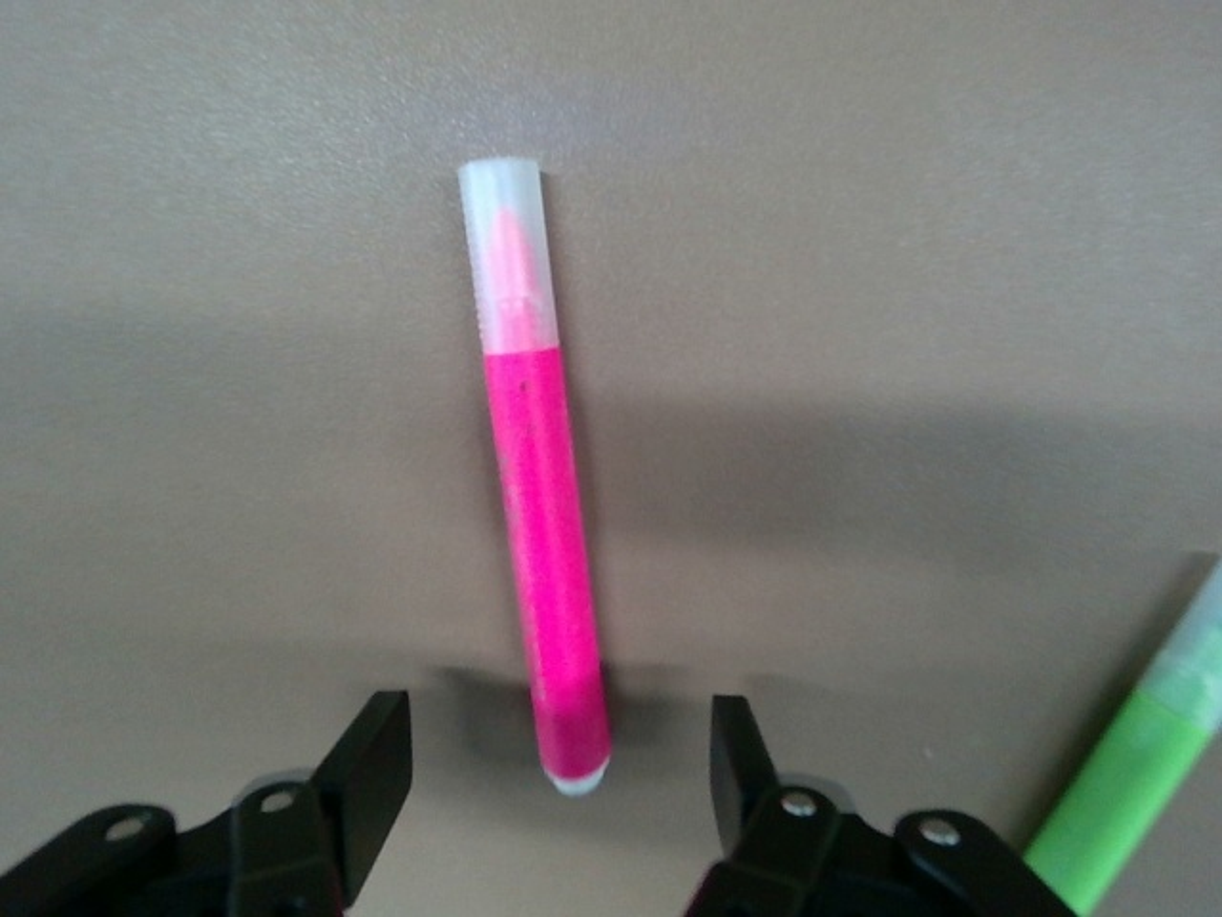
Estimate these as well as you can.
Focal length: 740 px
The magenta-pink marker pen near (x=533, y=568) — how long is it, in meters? About 0.131 m
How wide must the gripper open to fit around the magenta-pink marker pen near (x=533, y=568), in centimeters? About 1.5 cm
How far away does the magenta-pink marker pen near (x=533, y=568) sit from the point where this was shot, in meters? About 0.149 m
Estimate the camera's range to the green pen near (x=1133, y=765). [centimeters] About 15.8 cm
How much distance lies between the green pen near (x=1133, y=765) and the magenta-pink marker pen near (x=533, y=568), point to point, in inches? About 5.4 in
